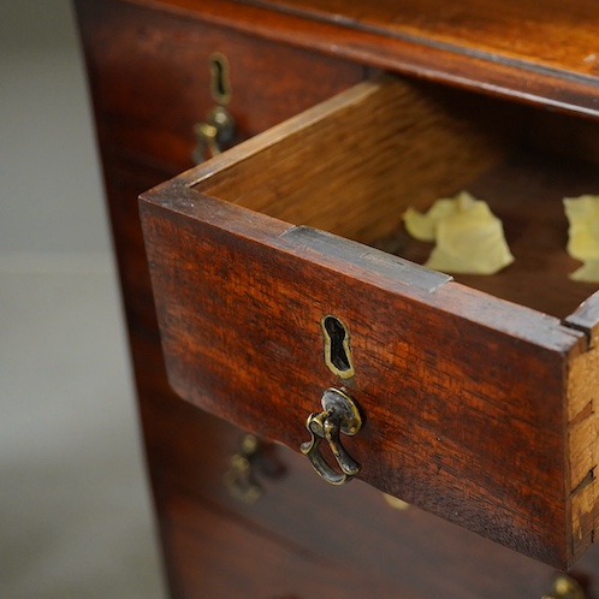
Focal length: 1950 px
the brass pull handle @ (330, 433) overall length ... 0.037 metres.
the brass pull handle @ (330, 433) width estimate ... 0.020 metres.
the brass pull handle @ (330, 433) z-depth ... 0.764 metres.
